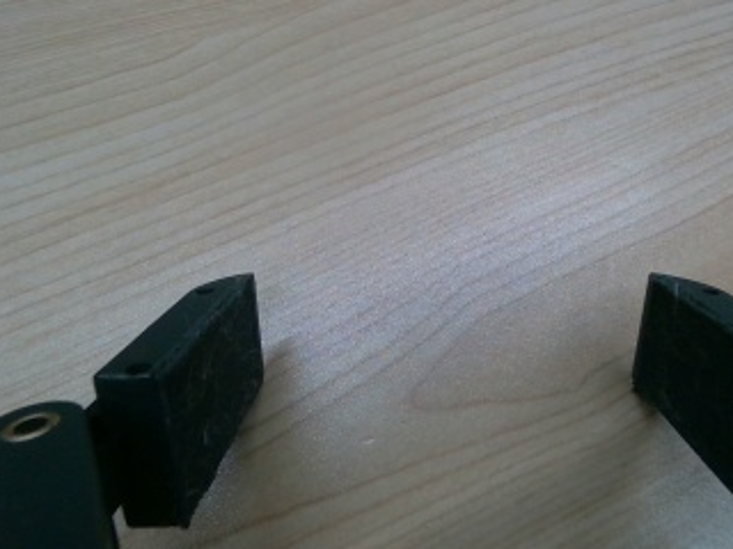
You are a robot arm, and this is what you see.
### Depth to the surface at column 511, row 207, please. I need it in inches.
4.8 inches from the camera.

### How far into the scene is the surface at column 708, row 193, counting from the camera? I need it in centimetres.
Roughly 12.1 centimetres.

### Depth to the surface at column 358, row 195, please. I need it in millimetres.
Looks like 127 millimetres.

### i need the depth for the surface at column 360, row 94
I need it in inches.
Around 5.7 inches.

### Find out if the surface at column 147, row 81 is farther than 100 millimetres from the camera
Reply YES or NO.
YES

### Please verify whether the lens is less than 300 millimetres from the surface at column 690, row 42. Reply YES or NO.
YES

